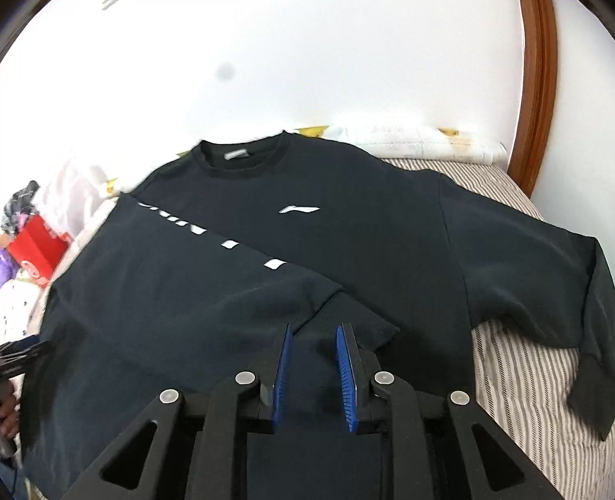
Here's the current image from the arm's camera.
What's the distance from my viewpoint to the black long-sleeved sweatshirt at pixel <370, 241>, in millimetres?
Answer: 240 mm.
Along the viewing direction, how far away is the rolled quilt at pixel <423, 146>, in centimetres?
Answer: 36.7 cm.
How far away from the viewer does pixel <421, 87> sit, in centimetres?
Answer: 34.7 cm.
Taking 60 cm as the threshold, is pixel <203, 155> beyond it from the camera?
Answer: No.
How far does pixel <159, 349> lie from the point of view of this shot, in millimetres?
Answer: 148 mm.
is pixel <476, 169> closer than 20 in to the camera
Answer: Yes.
